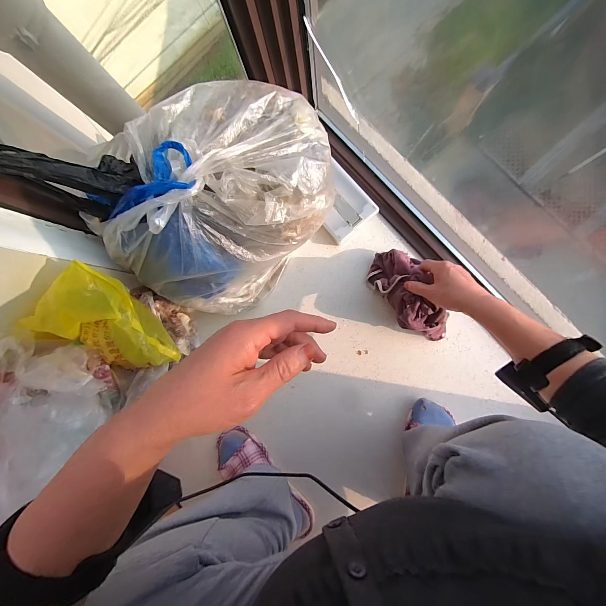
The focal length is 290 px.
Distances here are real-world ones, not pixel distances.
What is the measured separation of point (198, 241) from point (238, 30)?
31.6 cm

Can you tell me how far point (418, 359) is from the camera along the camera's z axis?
1.959 feet

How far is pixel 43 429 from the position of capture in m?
0.434

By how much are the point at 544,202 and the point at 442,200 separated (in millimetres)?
204

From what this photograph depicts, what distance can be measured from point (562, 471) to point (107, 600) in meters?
0.404

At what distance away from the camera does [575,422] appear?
32.0cm

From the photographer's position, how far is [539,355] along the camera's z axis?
346mm

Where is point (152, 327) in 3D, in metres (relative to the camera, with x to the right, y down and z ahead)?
(-0.280, 0.046, 0.536)

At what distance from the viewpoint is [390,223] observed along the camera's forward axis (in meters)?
0.606

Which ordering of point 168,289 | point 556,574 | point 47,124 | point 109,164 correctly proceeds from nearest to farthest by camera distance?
point 556,574 < point 109,164 < point 168,289 < point 47,124

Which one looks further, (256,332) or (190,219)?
(190,219)

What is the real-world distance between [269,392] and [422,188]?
1.946 feet

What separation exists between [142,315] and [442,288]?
513 millimetres

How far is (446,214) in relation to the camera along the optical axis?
2.001 feet

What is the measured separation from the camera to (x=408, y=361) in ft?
1.967

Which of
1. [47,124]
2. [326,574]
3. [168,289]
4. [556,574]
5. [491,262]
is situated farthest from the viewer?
[47,124]

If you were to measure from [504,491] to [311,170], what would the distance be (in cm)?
41.1

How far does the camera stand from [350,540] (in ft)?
0.759

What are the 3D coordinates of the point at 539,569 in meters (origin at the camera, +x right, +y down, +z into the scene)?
(0.134, 0.151, 0.163)

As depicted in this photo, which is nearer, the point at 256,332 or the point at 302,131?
the point at 256,332

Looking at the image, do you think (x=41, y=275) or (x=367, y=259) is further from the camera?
(x=367, y=259)

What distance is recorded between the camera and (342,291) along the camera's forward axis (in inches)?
24.36

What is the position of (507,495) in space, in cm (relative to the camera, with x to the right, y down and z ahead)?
(16.5, 15.5, 23.2)
